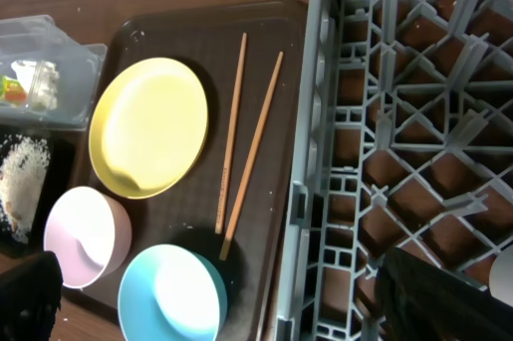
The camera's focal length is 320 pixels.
I'm aiming for the light-blue bowl at (171, 299): left or right from here? Tell me briefly.
Answer:
Hmm, left.
I'm aiming for the plate at (149, 122): left or right from here? Tell me briefly.
Answer:
Hmm, left.
Given the gripper's current pointing direction, how far ahead of the fingertips is the plate at (149, 122), in cm? No need to be exact. Answer in a sentence.
Answer:
I'd say 34 centimeters.
